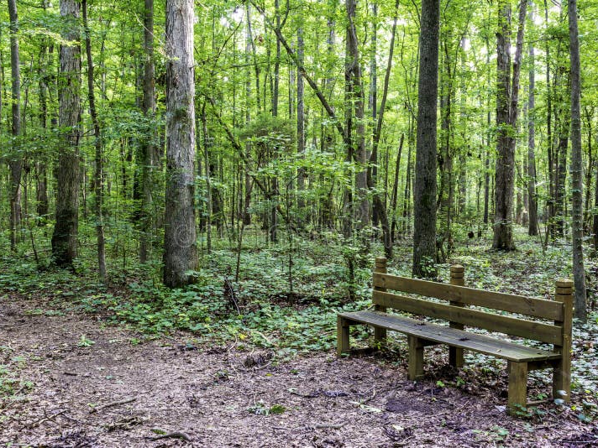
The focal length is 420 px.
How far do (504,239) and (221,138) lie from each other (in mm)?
10117

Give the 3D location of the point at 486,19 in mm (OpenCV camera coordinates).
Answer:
(6035, -6573, 13506)

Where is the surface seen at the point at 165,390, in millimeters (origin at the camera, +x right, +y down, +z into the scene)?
(-1378, 1726, 4365)

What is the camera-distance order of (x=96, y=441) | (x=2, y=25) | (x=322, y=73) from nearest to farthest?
(x=96, y=441) → (x=2, y=25) → (x=322, y=73)

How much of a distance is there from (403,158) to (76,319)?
24.7m

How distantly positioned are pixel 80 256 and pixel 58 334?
19.5 feet

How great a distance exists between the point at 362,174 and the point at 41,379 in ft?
29.2

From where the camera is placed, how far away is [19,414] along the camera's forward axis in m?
3.59

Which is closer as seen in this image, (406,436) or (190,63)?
(406,436)

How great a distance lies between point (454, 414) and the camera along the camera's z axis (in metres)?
3.66

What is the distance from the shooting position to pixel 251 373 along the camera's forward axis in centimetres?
486

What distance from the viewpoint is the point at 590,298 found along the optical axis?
731cm

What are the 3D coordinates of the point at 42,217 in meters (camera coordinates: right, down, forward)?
(-5.95, -0.15, 9.79)

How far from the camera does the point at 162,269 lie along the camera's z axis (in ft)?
28.7

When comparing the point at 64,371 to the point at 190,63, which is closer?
the point at 64,371

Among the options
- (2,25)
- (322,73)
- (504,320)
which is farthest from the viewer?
(322,73)

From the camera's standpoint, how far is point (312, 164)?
7683 mm

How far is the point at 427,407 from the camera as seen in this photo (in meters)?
3.84

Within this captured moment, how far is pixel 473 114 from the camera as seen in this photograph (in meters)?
13.2

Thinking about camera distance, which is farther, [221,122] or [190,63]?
[221,122]

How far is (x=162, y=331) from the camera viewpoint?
636 centimetres

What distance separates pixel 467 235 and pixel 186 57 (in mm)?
13883

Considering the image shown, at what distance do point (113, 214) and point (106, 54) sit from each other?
201 inches
